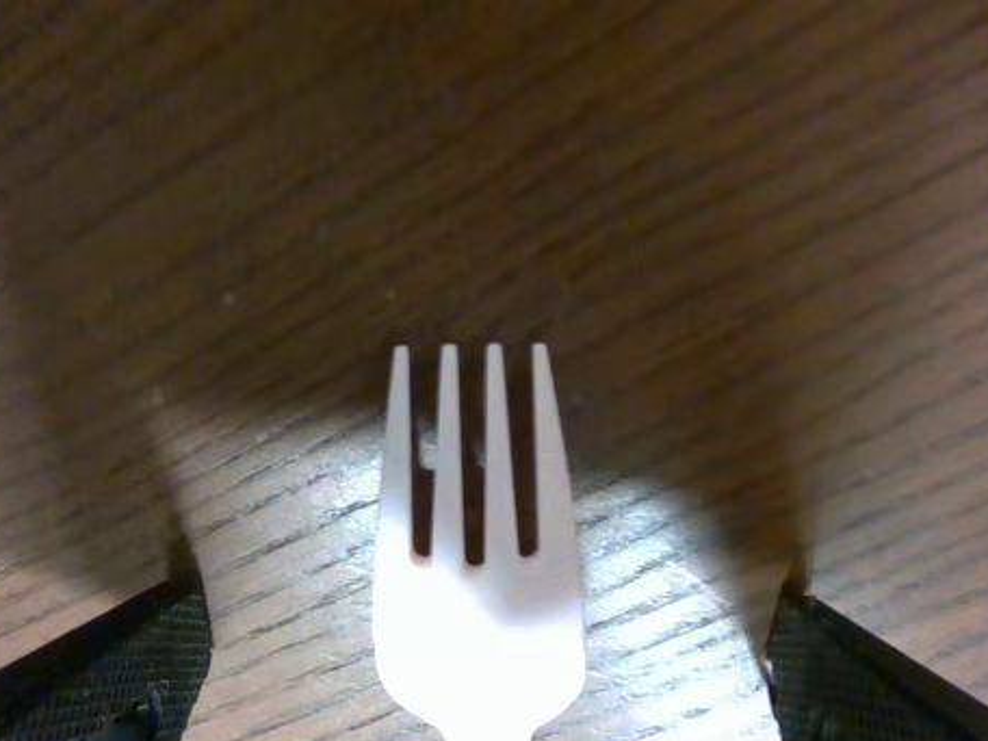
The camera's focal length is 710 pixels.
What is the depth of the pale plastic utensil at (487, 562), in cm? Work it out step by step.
Actual size ≈ 2.5 cm
Edges: (375, 562), (579, 562)
Apparent size = 579 - 375 = 204 px
Distance from the camera = focal length × actual size / apparent size = 710 × 2.5 / 204 = 8.7 cm
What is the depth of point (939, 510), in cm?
8.7
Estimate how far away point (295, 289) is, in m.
0.077
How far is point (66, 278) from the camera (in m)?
0.077
